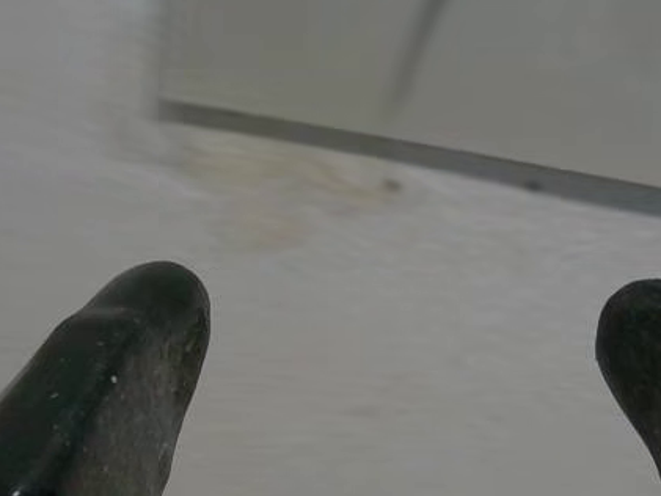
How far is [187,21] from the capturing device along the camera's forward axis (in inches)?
8.49

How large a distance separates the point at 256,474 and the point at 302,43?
0.648 feet

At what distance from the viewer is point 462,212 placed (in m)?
0.244

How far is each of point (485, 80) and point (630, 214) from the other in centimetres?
8.0

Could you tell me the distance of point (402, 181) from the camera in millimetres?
239

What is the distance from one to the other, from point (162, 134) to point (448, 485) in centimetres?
20.7

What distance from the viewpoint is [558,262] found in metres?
0.252

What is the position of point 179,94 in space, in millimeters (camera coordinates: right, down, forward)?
(-53, -54, 227)

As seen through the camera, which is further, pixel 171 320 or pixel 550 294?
pixel 550 294

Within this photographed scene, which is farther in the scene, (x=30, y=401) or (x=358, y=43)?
(x=358, y=43)

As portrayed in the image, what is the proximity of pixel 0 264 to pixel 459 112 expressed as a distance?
7.34 inches

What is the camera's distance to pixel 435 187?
239mm

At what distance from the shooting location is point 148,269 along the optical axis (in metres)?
0.097

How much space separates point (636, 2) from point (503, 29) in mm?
45

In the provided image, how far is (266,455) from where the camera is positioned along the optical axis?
0.298m

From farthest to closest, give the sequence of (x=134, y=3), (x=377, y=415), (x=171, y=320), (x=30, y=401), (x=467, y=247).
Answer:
(x=377, y=415) → (x=467, y=247) → (x=134, y=3) → (x=171, y=320) → (x=30, y=401)

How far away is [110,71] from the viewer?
0.738 ft

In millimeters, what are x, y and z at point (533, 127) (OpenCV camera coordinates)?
(73, -43, 227)

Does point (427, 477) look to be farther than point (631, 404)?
Yes

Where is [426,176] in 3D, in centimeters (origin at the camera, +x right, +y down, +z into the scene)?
(3.6, -2.7, 23.7)

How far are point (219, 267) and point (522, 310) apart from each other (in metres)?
0.125

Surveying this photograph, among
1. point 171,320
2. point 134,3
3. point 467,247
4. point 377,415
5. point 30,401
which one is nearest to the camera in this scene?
point 30,401

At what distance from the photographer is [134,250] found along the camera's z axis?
0.254 m
